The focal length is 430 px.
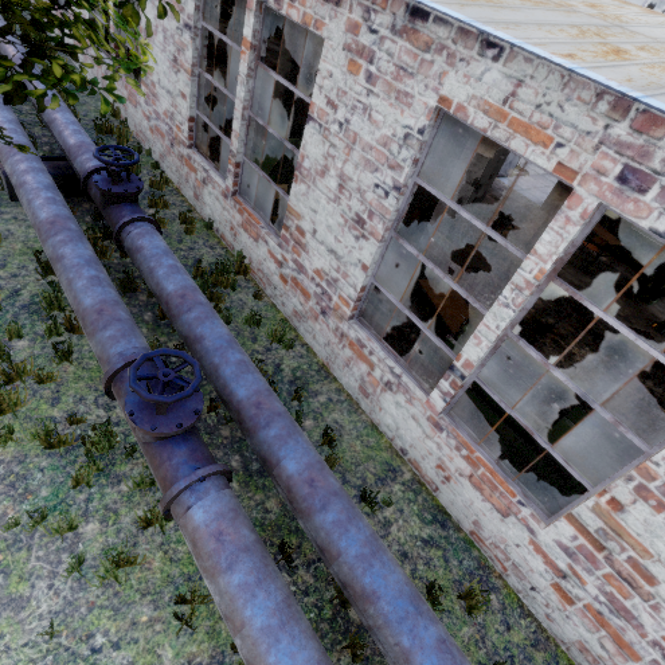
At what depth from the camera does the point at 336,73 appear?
18.1 feet

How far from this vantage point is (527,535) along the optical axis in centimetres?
511

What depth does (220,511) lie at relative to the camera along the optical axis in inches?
154

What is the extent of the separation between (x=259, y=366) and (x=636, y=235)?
13.4 m

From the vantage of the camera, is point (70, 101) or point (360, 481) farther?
point (360, 481)

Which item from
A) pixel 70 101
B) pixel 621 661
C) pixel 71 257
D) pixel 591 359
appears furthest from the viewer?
pixel 591 359

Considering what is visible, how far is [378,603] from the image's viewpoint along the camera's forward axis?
12.4ft

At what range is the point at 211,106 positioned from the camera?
46.7ft

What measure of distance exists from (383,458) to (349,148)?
4381mm

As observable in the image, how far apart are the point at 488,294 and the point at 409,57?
248 inches

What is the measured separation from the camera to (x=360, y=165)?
221 inches

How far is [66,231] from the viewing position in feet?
19.9

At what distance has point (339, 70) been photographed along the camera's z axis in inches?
216

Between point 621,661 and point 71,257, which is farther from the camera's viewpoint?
point 71,257

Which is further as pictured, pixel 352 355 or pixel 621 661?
pixel 352 355

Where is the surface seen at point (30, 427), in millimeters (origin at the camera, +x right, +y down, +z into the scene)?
(-3733, 1182, 5248)

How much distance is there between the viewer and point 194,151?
30.6 feet

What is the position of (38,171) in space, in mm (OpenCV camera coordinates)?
(-4758, -2598, 6922)

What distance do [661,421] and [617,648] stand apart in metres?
5.73

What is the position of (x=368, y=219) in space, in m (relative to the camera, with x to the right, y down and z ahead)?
(0.48, -1.50, 5.75)

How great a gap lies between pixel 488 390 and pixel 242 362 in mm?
2986

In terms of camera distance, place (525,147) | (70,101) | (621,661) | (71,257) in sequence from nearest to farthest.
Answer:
(70,101), (525,147), (621,661), (71,257)

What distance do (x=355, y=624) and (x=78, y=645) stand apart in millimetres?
2746
